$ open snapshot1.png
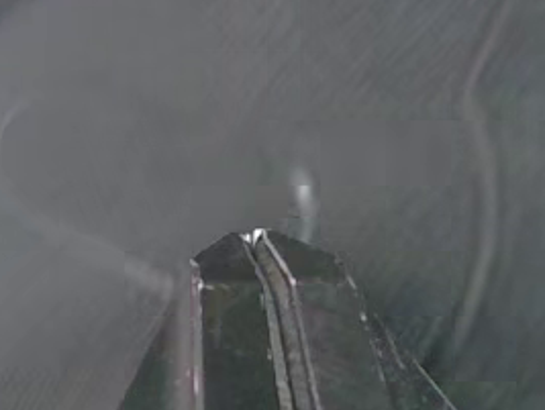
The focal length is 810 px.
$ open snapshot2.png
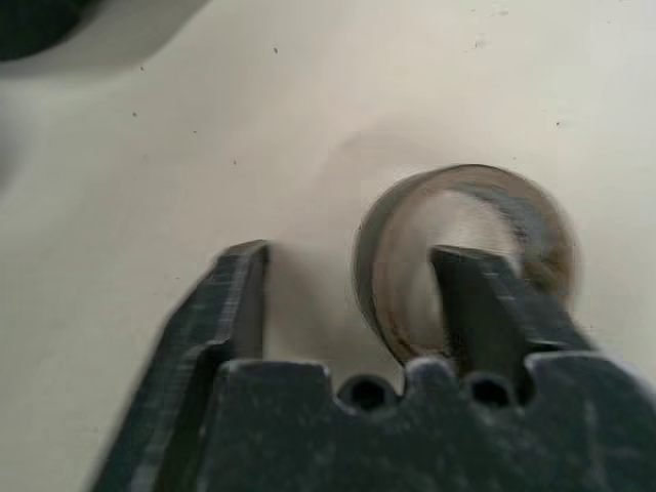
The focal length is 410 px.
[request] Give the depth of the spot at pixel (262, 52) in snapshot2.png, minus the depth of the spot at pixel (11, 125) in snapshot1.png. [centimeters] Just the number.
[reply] -2.1
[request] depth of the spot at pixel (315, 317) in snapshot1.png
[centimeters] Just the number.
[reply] 7.6
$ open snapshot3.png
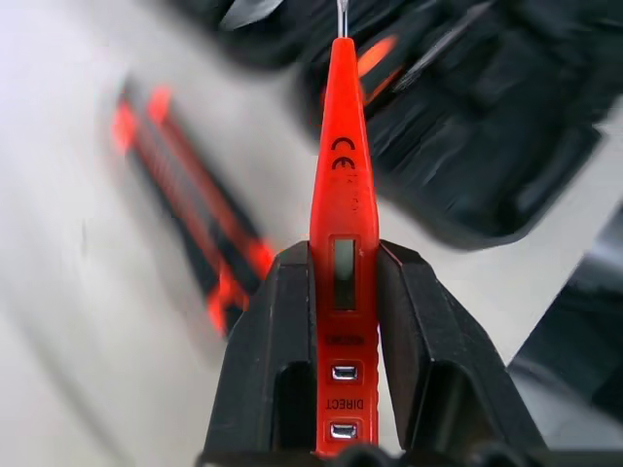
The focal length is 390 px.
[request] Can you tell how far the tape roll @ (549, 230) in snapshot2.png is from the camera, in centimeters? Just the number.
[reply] 10.7
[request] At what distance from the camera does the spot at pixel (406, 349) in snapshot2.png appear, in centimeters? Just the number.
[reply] 10.0
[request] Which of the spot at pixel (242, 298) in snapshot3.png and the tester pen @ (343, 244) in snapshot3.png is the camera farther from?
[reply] spot at pixel (242, 298) in snapshot3.png
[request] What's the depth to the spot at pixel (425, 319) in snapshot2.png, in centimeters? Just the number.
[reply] 11.4
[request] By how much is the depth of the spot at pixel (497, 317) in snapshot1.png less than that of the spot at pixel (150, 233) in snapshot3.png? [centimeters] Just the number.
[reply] 8.4
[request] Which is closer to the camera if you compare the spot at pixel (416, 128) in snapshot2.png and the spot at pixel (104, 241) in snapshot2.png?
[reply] spot at pixel (104, 241) in snapshot2.png
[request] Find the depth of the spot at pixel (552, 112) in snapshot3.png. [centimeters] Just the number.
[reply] 21.9
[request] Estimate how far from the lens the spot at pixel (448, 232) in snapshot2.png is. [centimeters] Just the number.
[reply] 11.8
